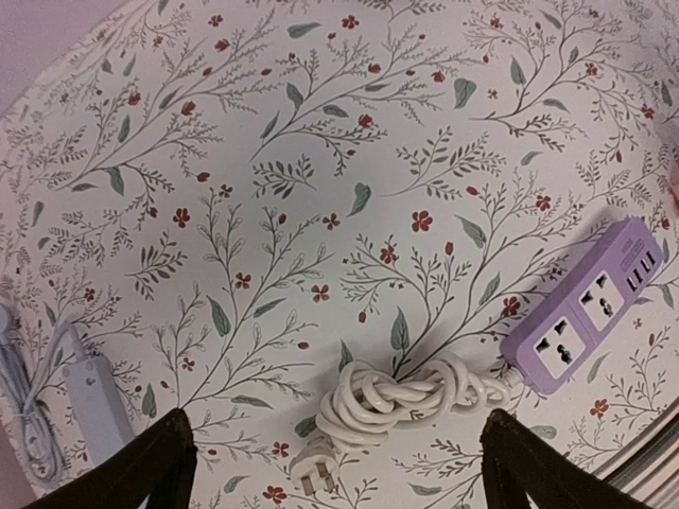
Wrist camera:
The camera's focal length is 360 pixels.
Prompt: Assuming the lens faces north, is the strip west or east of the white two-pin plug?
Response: east

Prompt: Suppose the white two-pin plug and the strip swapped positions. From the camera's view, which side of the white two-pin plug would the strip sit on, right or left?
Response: left

